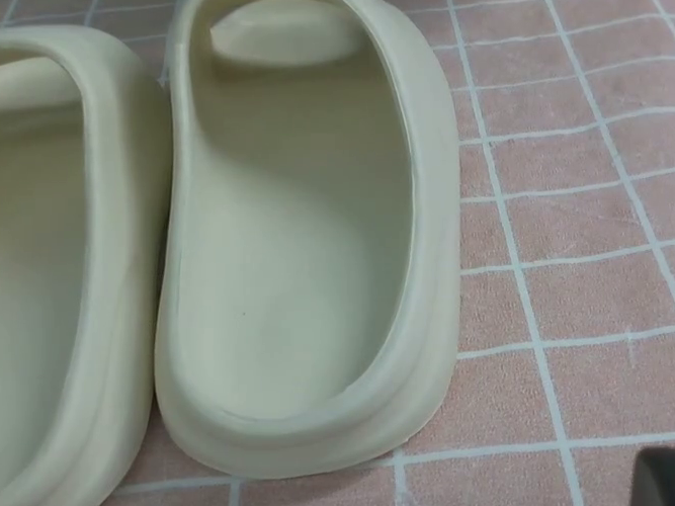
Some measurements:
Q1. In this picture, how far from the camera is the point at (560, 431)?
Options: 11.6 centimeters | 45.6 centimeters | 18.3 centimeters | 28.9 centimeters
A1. 28.9 centimeters

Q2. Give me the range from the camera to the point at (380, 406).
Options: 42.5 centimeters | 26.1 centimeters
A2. 26.1 centimeters

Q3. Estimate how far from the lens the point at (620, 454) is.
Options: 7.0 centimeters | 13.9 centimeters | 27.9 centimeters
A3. 27.9 centimeters

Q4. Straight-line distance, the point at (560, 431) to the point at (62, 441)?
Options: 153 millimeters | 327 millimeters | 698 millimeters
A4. 153 millimeters

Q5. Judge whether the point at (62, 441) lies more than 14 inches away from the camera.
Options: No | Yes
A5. No

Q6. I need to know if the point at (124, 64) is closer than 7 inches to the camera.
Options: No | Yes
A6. No

